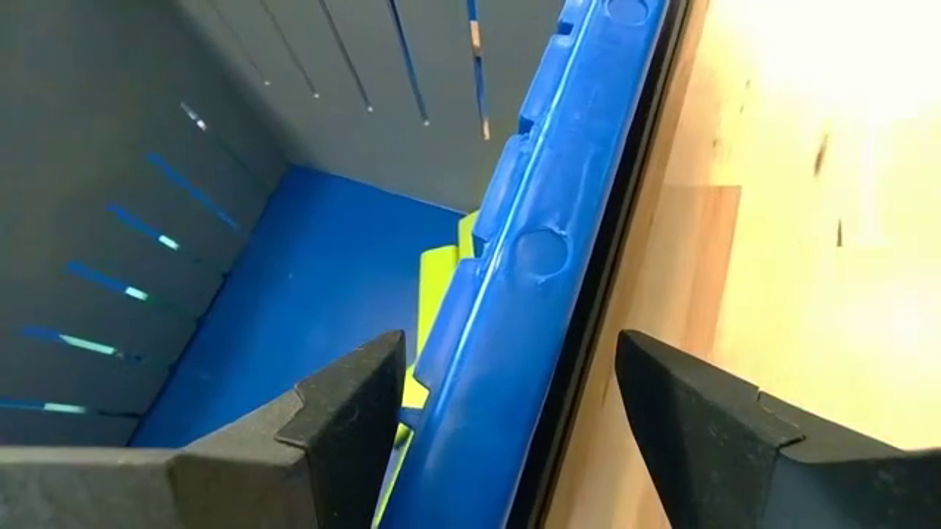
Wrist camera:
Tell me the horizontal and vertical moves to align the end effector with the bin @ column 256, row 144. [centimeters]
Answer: left: 15.4; up: 2.6
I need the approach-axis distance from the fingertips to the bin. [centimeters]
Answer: 22.5
